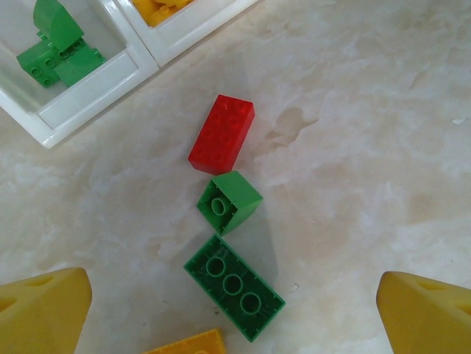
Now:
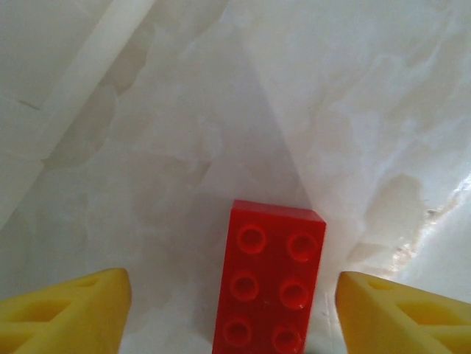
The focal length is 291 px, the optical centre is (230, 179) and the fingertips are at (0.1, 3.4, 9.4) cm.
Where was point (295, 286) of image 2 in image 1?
[234, 119]
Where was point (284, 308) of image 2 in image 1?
[227, 127]
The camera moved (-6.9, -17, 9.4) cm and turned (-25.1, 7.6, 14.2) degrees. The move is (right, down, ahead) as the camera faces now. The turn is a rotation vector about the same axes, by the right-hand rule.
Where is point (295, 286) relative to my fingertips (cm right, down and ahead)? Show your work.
In image 1: (234, 119)
Lens distortion: small
Corrected for the turn = (234, 119) rotated by (25.1, -7.6, -14.2) degrees = (155, -32)
Parallax in y = -32 − 286 = -318 px
Pixels from centre = -32 − 179 = -211 px
Depth = (focal length × move down − pixels from centre × move ahead) / parallax = (291 × (-17) − (-211) × 9.4) / (-318) = (-4947 − (-1983.4)) / (-318) = -2963.6 / (-318) = 9.3 cm
Right of the camera = (x − centre x) × depth / focal length = (295 − 230) × 9.3 / 291 = 2.1 cm
Down from the camera = (y − centre y) × depth / focal length = (286 − 179) × 9.3 / 291 = 3.4 cm
Offset = (right, down, depth) − fingertips = (2.1, 3.4, 9.3) − (0.1, 3.4, 9.4) = (2.0, 0.0, -0.1) cm
Between the fingers? maybe
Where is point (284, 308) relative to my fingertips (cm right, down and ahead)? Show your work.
In image 1: (227, 127)
Lens distortion: small
Corrected for the turn = (227, 127) rotated by (25.1, -7.6, -14.2) degrees = (149, -19)
Parallax in y = -19 − 308 = -327 px
Pixels from centre = -19 − 179 = -198 px
Depth = (focal length × move down − pixels from centre × move ahead) / parallax = (291 × (-17) − (-198) × 9.4) / (-327) = (-4947 − (-1861.2)) / (-327) = -3085.8 / (-327) = 9.4 cm
Right of the camera = (x − centre x) × depth / focal length = (284 − 230) × 9.4 / 291 = 1.7 cm
Down from the camera = (y − centre y) × depth / focal length = (308 − 179) × 9.4 / 291 = 4.2 cm
Offset = (right, down, depth) − fingertips = (1.7, 4.2, 9.4) − (0.1, 3.4, 9.4) = (1.6, 0.8, 0.0) cm
Between the fingers? yes
